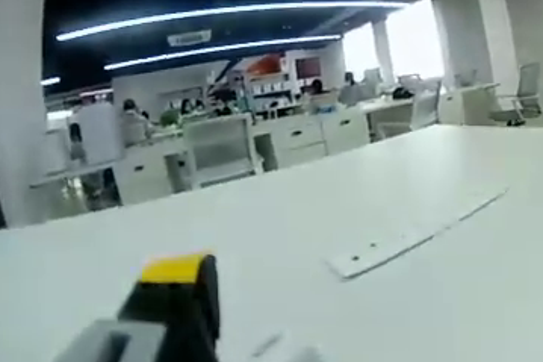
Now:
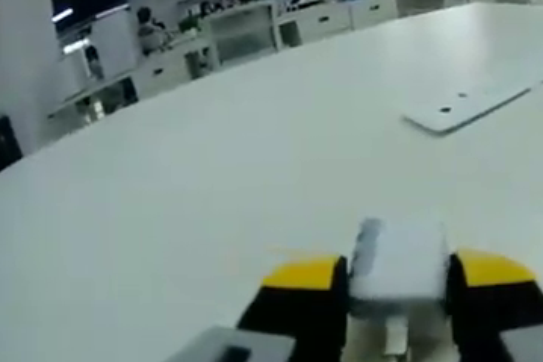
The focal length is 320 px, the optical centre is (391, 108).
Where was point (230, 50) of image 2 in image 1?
[207, 157]
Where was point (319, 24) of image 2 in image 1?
[292, 138]
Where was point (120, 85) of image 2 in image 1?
[101, 172]
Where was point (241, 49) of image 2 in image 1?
[217, 157]
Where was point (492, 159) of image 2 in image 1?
[375, 300]
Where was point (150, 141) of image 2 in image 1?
[136, 251]
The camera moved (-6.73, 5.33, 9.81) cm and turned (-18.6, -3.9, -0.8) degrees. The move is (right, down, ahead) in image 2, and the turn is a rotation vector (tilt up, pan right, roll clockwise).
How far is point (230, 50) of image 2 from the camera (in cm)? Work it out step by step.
In image 1: (207, 157)
Lens distortion: too large to triangulate
Estimated depth ≈ 167.7 cm
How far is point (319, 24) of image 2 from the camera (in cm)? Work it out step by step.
In image 1: (292, 138)
Lens distortion: small
Corrected for the turn = (292, 138) rotated by (18.6, 3.9, 0.8) degrees = (314, 32)
Parallax in y = 32 - 24 = 8 px, too small to triangulate
Estimated depth ≈ 211.3 cm
